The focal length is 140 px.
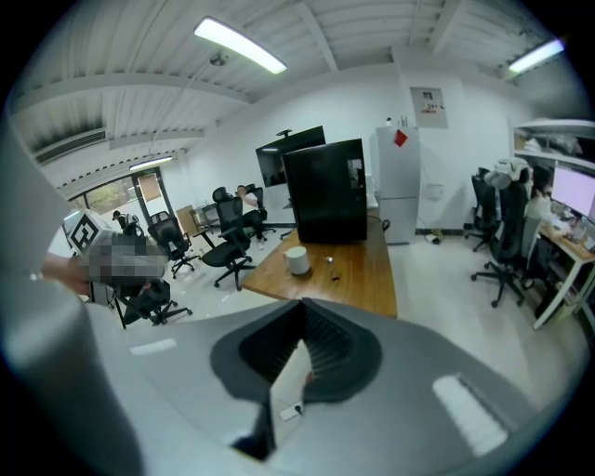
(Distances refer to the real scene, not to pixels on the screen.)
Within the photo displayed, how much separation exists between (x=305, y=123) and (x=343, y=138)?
26.57 inches

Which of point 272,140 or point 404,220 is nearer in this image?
point 404,220

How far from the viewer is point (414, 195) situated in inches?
53.97

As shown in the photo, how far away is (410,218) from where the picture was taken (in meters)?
1.503

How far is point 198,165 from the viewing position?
3440 mm

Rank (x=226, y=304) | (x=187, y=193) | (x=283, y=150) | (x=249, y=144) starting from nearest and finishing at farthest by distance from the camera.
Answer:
1. (x=226, y=304)
2. (x=283, y=150)
3. (x=249, y=144)
4. (x=187, y=193)

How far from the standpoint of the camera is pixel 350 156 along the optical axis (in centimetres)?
51.5

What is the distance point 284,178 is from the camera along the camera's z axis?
2177 mm

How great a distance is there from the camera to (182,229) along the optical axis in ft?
12.994

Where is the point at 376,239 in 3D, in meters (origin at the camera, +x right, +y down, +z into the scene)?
(0.409, 0.026, 0.682)

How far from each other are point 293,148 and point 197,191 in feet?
12.688

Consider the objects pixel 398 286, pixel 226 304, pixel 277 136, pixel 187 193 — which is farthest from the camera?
pixel 187 193

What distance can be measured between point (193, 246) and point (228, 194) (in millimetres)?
2495

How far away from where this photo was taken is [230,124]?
2.470 meters

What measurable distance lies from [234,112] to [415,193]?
3.652 metres

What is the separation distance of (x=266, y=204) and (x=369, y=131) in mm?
2315

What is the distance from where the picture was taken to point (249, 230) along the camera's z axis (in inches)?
118.34

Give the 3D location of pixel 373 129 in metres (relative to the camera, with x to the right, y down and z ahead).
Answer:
(1.028, -1.458, 1.543)

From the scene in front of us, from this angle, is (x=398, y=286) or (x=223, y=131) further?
(x=223, y=131)

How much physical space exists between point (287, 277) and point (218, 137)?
385.7cm

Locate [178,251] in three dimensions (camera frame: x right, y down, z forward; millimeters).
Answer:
(-2020, 287, 1918)

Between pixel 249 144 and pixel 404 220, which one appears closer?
pixel 404 220

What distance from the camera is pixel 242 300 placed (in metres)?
1.382
